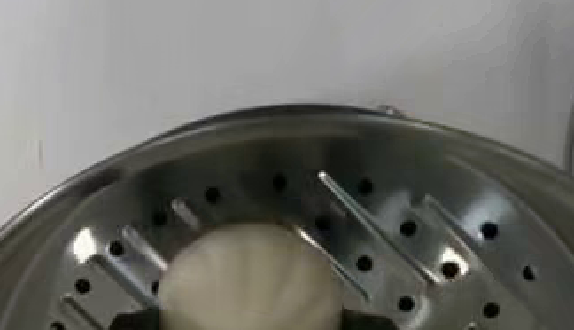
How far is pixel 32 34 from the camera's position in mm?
369

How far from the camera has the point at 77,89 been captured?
374 mm

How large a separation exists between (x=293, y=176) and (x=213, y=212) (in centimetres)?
3.7

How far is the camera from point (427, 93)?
1.271 ft

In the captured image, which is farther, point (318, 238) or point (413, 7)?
point (413, 7)

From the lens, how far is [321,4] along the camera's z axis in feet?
1.239

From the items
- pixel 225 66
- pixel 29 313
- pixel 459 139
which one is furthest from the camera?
pixel 225 66

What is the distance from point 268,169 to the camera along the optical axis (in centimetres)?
24.3

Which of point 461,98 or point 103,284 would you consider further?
point 461,98

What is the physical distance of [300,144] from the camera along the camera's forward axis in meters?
0.237

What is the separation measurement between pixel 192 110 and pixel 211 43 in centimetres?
4.5

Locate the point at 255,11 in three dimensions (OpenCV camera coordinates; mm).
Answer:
(-21, -98, 376)

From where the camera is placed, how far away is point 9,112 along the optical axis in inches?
14.67

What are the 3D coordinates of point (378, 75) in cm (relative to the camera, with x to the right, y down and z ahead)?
(5.7, -5.7, 38.4)

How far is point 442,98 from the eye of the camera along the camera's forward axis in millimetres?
388

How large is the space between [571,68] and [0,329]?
363 mm

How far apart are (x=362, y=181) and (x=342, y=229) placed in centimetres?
2.2

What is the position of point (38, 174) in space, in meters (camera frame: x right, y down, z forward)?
(-0.169, 0.007, 0.378)

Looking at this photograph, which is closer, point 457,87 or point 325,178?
point 325,178

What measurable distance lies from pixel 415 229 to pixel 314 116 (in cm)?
10.0

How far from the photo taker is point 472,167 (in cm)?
23.6

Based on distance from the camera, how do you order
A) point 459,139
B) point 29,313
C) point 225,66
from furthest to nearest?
point 225,66 > point 29,313 > point 459,139

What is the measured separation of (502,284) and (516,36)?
196 millimetres
